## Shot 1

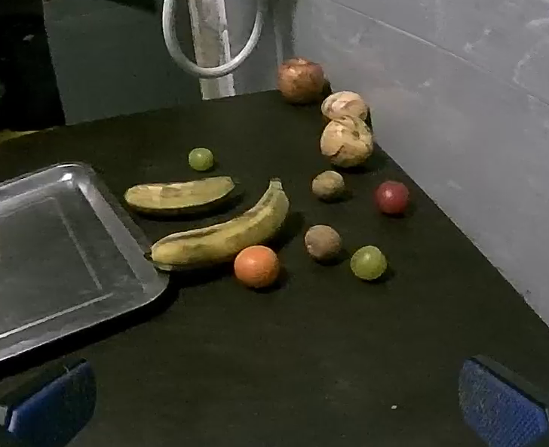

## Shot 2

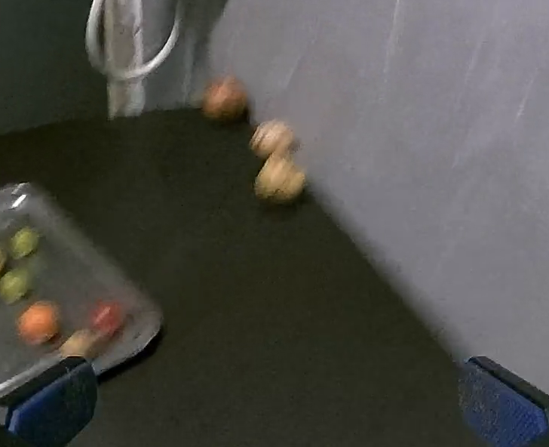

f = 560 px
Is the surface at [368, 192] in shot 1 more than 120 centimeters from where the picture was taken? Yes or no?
No.

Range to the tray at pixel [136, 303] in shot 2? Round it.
~50 centimeters.

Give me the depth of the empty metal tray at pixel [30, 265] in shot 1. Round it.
~48 centimeters.

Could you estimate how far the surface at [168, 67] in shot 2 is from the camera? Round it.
~107 centimeters.

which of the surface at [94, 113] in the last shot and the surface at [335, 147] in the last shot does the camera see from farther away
The surface at [94, 113] in the last shot.

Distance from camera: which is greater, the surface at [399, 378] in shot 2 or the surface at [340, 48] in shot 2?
The surface at [340, 48] in shot 2.

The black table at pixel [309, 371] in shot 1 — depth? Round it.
~35 centimeters.

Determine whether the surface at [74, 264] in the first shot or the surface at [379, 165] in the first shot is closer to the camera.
The surface at [74, 264] in the first shot.

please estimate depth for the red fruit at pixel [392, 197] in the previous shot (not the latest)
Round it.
~48 centimeters.

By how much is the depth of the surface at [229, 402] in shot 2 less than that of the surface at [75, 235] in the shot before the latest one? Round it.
8 centimeters.

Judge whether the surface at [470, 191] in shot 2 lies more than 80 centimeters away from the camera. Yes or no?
No.

